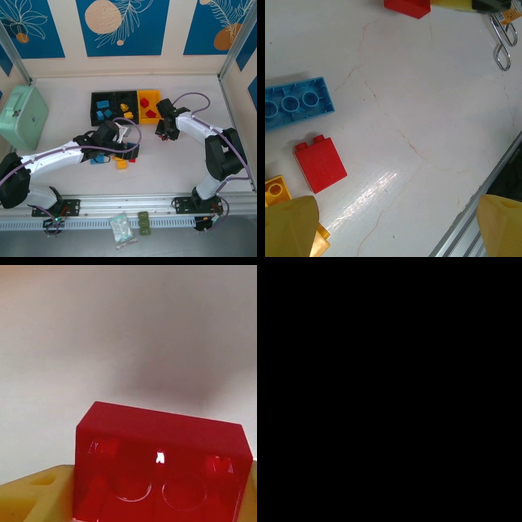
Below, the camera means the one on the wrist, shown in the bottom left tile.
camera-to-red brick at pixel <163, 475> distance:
8.8 cm
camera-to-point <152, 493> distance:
9.0 cm
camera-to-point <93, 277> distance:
12.2 cm
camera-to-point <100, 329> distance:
12.8 cm
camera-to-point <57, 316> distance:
13.0 cm
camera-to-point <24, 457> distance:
15.5 cm
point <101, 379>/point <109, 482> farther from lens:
point <101, 379>
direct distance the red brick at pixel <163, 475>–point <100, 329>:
6.6 cm
